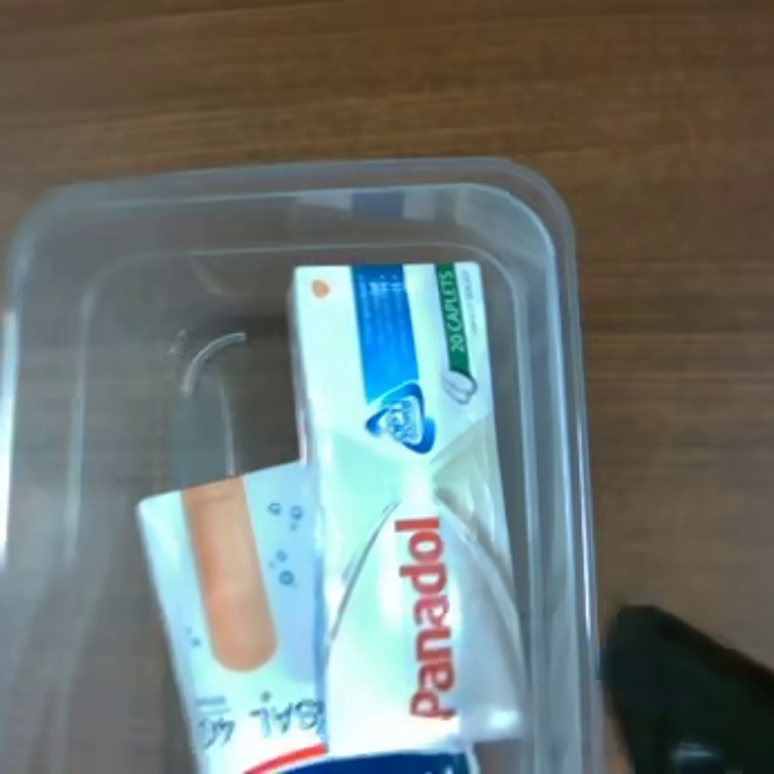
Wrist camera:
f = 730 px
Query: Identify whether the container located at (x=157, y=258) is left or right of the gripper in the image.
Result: I'm going with left.
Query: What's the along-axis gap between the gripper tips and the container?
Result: The container: 12.5cm.
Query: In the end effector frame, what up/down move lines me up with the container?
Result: Shift 1.5cm up to line up.
